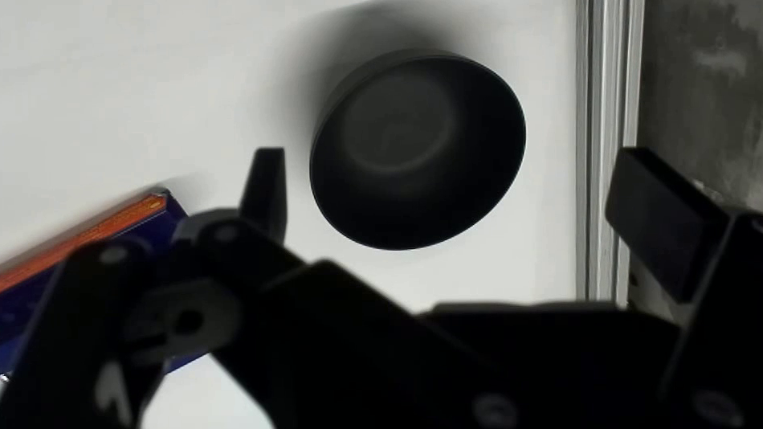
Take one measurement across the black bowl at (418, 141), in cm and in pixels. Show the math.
Physical size ≈ 15.1 cm
Edge pixels: (321, 120), (511, 183)
Size in the image = √((511 - 321)² + (183 - 120)²) = 200 px
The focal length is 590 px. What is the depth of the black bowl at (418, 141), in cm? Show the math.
Depth = focal length × physical size / size in the image = 590 × 15.1 / 200 = 44.5 cm
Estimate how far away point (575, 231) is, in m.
0.560
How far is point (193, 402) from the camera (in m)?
0.572
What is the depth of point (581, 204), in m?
0.538
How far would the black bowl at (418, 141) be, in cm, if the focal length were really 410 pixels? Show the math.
Depth = focal length × physical size / size in the image = 410 × 15.1 / 200 = 31.0 cm
